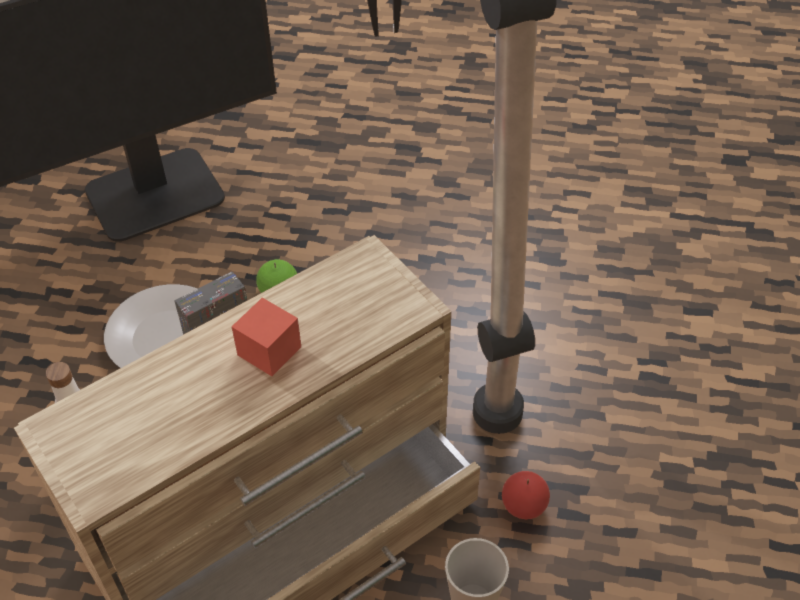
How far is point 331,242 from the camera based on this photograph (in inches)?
71.80

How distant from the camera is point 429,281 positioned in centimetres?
176.3

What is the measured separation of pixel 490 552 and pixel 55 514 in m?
0.619

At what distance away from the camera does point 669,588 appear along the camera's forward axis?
140.4 cm

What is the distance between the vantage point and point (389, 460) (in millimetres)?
1519

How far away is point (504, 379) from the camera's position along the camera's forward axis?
1484 millimetres

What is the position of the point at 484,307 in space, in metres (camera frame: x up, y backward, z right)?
(-0.012, -1.725, 0.139)

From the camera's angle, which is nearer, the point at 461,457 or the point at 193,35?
the point at 461,457

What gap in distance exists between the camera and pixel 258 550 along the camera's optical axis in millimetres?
1428

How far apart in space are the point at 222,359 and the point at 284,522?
21.6 centimetres

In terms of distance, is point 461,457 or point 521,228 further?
point 461,457

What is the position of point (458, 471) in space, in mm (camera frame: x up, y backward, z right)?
(-233, -1426, 79)

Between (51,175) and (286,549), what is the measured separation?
2.979 ft

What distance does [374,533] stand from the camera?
53.11 inches

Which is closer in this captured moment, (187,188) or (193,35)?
(193,35)

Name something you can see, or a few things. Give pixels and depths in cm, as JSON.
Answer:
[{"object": "monitor", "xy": [127, 95], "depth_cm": 172.4}]

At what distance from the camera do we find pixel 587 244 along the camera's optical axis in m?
1.816

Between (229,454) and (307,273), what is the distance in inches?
10.71
